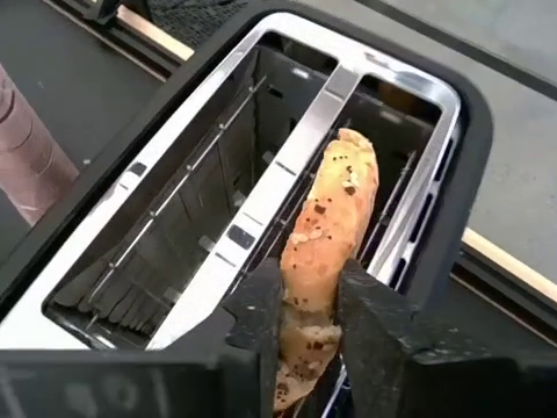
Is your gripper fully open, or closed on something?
Closed on something
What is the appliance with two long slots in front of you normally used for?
It is a toaster, normally used for browning slices of bread.
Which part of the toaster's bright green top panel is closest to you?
The toaster's top panel isn't bright green; it is shiny silver with a black surround.
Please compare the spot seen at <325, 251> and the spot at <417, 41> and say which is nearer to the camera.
the spot seen at <325, 251>
